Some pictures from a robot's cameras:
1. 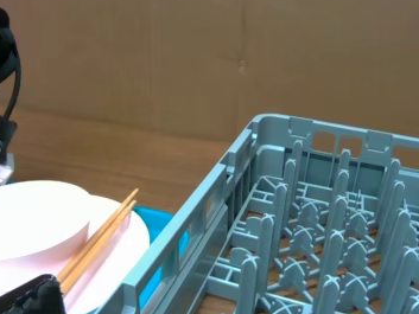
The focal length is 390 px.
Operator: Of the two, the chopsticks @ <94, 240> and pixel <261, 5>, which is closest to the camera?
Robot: the chopsticks @ <94, 240>
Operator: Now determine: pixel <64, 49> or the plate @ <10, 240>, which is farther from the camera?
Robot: pixel <64, 49>
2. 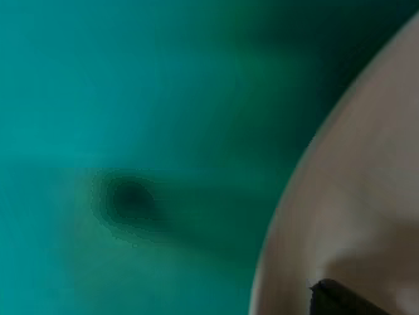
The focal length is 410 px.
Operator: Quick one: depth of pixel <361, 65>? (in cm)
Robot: approximately 9.0 cm
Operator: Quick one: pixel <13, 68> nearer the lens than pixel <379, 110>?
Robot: no
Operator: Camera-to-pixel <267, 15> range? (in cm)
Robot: approximately 9.1 cm
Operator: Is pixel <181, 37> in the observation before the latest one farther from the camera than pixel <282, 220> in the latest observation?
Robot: yes
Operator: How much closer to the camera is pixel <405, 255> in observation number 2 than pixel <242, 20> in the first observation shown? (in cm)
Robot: 47.0 cm
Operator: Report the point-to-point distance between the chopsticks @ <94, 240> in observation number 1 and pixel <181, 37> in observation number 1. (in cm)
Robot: approximately 36.5 cm
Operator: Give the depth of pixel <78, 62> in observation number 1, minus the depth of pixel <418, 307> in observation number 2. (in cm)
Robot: 57.8 cm
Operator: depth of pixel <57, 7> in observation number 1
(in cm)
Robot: approximately 64.5 cm
